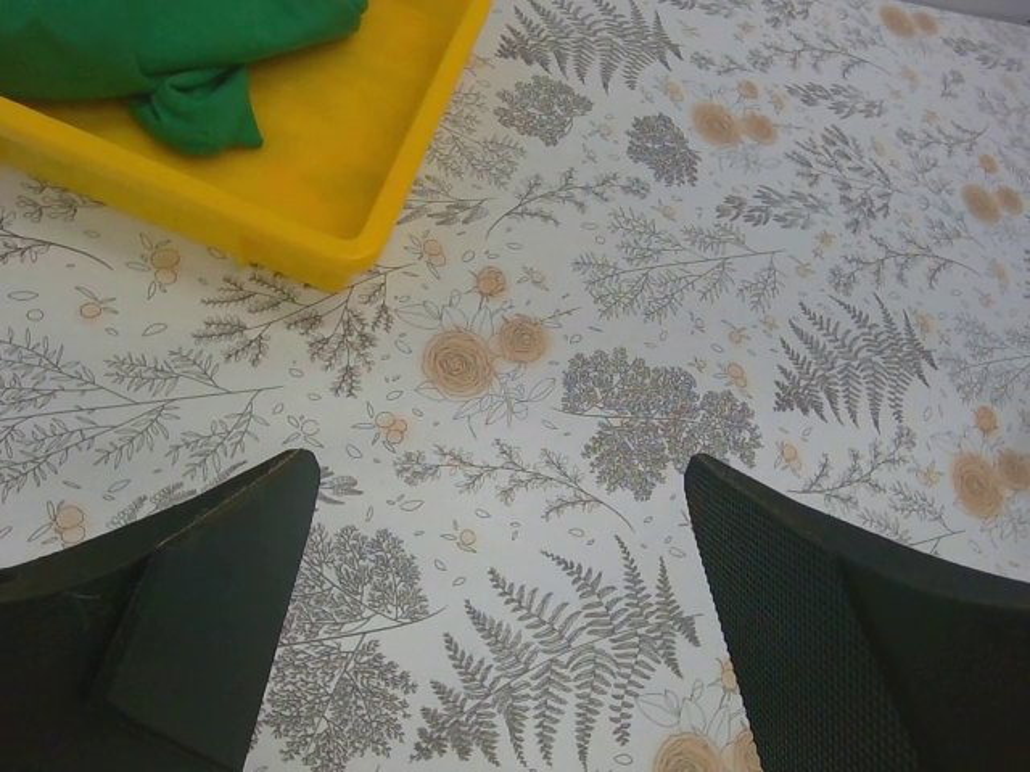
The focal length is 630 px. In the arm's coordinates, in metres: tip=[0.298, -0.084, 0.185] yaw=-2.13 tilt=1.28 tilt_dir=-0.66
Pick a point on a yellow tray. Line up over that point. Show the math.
Yellow tray: pixel (306, 205)
Where the gripper would land: (390, 557)
Gap right in the picture: about -0.060 m
Gap up in the picture: about 0.185 m
Picture right, in the arm's axes = (cos(yaw), sin(yaw)) = (cos(-2.13), sin(-2.13)) = (-0.531, -0.848)
Picture up, in the arm's axes = (-sin(yaw), cos(yaw)) = (0.848, -0.531)
Move = gap right * picture right + gap up * picture up = -0.060 * (-0.531, -0.848) + 0.185 * (0.848, -0.531) = (0.189, -0.047) m
Goal = tip + move = (0.298, -0.084) + (0.189, -0.047) = (0.487, -0.131) m
Distance to move = sqrt(0.189^2 + (-0.047)^2) = 0.195 m
Lined up before moving (within 0.02 m)? 0.195 >= 0.02, so no
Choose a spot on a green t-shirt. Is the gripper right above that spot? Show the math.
Green t-shirt: pixel (177, 57)
Where the gripper would land: (390, 557)
Gap right in the picture: about -0.130 m
Gap up in the picture: about 0.232 m
Picture right, in the arm's axes = (cos(yaw), sin(yaw)) = (cos(-2.13), sin(-2.13)) = (-0.531, -0.848)
Picture up, in the arm's axes = (-sin(yaw), cos(yaw)) = (0.848, -0.531)
Move = gap right * picture right + gap up * picture up = -0.130 * (-0.531, -0.848) + 0.232 * (0.848, -0.531) = (0.266, -0.013) m
Goal = tip + move = (0.298, -0.084) + (0.266, -0.013) = (0.564, -0.097) m
Distance to move = sqrt(0.266^2 + (-0.013)^2) = 0.266 m
Lined up (within 0.02 m)? 0.266 >= 0.02, so no
